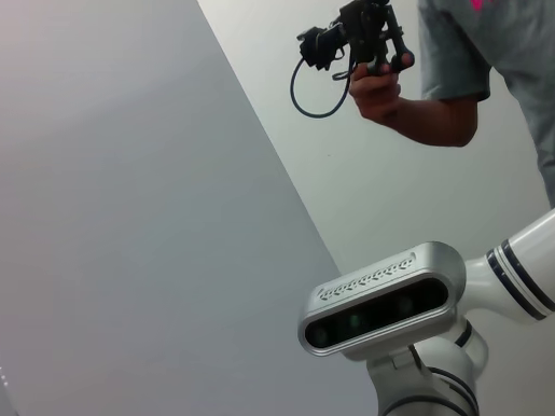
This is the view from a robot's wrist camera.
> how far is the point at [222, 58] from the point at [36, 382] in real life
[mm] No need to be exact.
446 mm
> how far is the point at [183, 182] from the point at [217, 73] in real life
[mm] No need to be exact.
139 mm
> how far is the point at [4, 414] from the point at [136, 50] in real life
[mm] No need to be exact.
458 mm
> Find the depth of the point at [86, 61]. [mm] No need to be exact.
810 mm
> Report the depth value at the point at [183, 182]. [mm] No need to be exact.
785 mm
